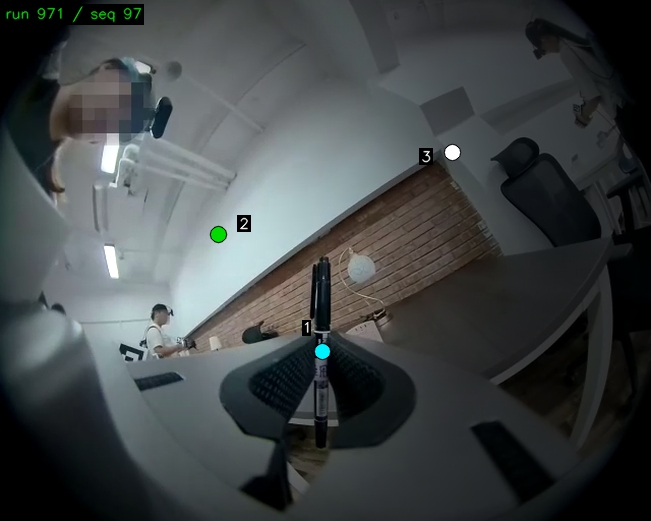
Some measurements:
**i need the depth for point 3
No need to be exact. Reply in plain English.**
The camera is separated from point 3 by 622 millimetres.

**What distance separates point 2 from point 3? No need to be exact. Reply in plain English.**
The 3D distance between point 2 and point 3 comes to 2434 millimetres.

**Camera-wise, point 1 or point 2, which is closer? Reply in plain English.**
Of point 1 and point 2, nearest the camera position is point 1.

